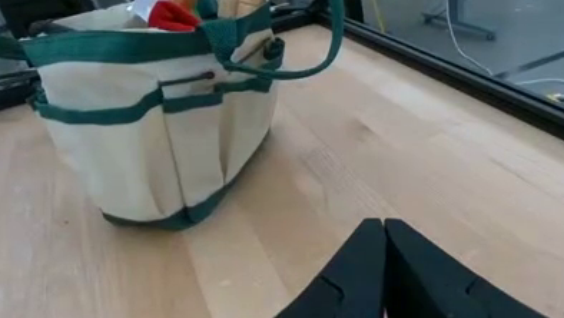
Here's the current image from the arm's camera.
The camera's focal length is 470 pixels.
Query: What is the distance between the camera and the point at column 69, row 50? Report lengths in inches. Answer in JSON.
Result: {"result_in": 11.9}
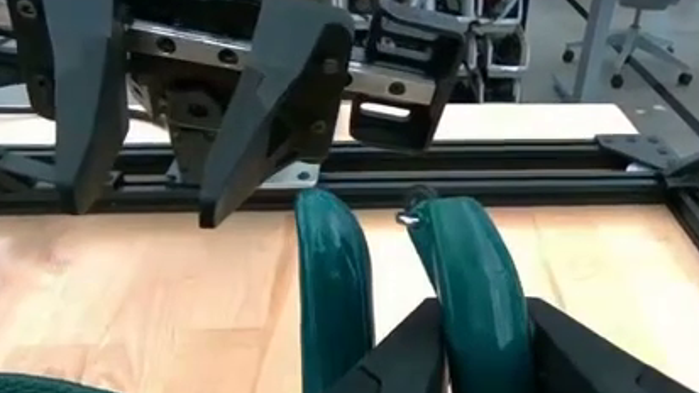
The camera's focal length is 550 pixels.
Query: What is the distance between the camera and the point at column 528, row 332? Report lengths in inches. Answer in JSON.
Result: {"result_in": 3.3}
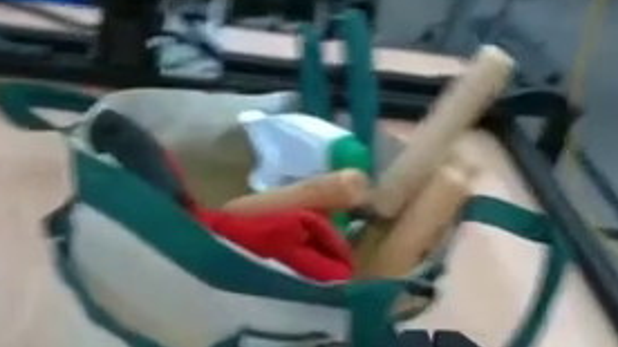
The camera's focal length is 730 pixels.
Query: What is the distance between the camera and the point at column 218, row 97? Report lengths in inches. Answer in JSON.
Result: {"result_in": 15.3}
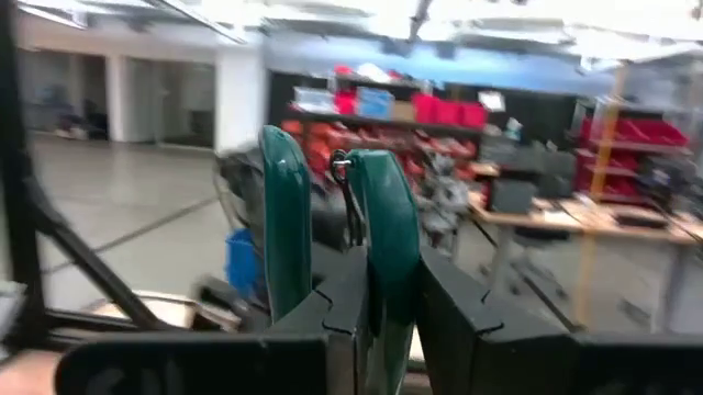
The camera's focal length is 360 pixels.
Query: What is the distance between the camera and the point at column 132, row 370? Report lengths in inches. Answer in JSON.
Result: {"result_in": 1.4}
